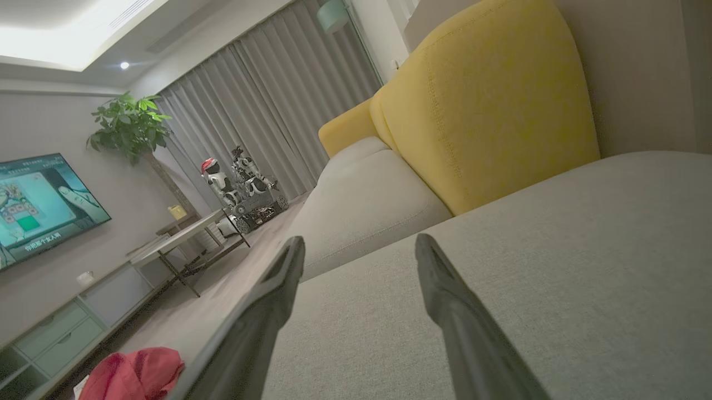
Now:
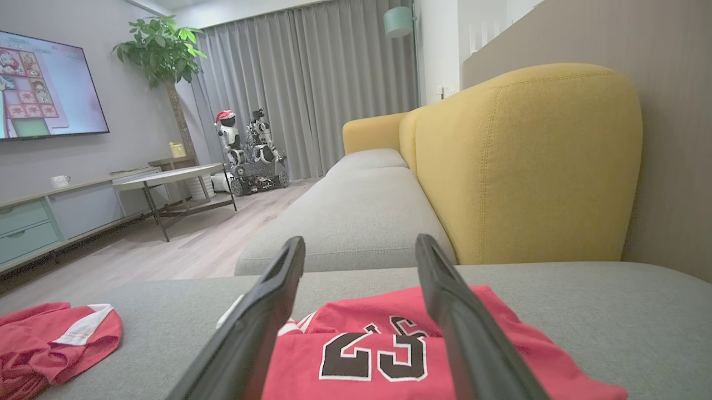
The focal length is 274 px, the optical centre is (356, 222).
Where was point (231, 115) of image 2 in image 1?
[214, 162]
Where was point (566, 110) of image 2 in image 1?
[492, 45]
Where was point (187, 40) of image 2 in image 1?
[148, 109]
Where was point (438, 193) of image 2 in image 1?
[418, 162]
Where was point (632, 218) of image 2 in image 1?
[595, 118]
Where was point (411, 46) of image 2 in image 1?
[354, 33]
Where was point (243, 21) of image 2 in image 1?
[192, 72]
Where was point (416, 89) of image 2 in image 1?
[373, 72]
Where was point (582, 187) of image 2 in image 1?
[535, 108]
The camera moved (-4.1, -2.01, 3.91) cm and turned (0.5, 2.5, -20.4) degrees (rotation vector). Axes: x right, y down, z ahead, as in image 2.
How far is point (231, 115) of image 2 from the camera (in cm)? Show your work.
Match in image 1: (214, 162)
Lens distortion: small
Without the rotation = (214, 162) rotated by (-0.5, -2.5, 20.4) degrees = (229, 114)
Parallax in x = 229 − 231 = -2 px, too small to triangulate
Depth by eye ≈ 345.2 cm
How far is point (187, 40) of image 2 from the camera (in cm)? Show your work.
Match in image 1: (148, 109)
Lens distortion: small
Without the rotation = (148, 109) rotated by (-0.5, -2.5, 20.4) degrees = (184, 39)
Parallax in x = 184 − 187 = -3 px, too small to triangulate
Depth by eye ≈ 299.0 cm
